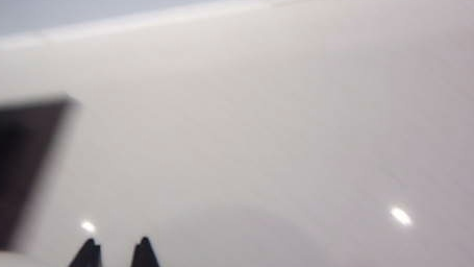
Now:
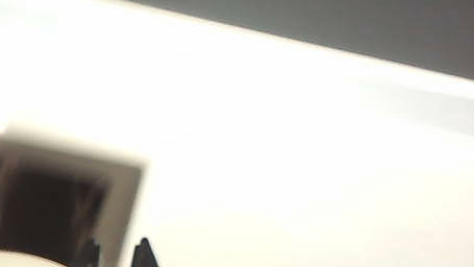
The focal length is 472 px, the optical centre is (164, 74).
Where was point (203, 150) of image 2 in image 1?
[145, 73]
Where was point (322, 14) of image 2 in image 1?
out of view
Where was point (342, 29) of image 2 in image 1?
out of view
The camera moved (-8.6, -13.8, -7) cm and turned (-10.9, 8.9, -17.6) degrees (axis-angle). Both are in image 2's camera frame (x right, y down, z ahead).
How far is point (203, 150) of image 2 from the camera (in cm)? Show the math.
Match in image 1: (145, 73)
Lens distortion: small
With the camera's turn undone = (145, 73) rotated by (10.9, -8.9, 17.6) degrees = (86, -35)
Disparity in y = -35 - 150 = -185 px
Pixels from centre = -35 - 74 = -109 px
Depth = (focal length * move down - pixels from centre * move ahead) / disparity = (472 * (-13.8) - (-109) * (-7)) / (-185) = (-6513.6 - 763) / (-185) = -7276.6 / (-185) = 39.3 cm
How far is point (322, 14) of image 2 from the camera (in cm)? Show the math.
Match in image 1: out of view, so can't triangulate
Estimated depth: about 40.5 cm
